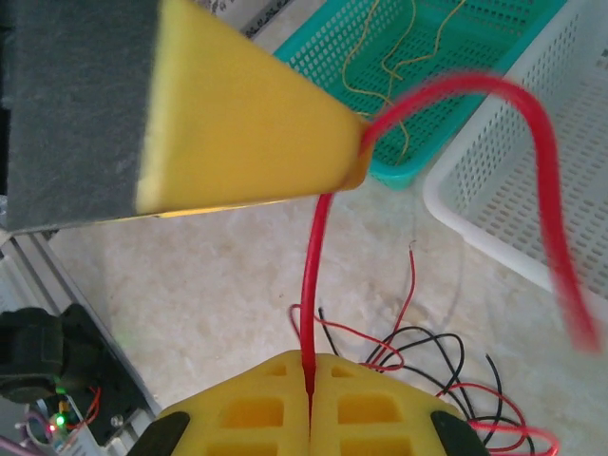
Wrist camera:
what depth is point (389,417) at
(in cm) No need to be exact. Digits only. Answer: 7
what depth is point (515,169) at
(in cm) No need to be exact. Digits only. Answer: 44
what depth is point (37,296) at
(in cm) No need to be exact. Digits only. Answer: 57
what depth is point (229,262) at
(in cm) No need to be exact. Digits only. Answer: 51
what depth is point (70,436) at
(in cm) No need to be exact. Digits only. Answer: 46
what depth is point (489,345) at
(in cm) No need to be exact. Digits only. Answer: 38
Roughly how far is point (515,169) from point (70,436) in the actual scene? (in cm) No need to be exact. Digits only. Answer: 64
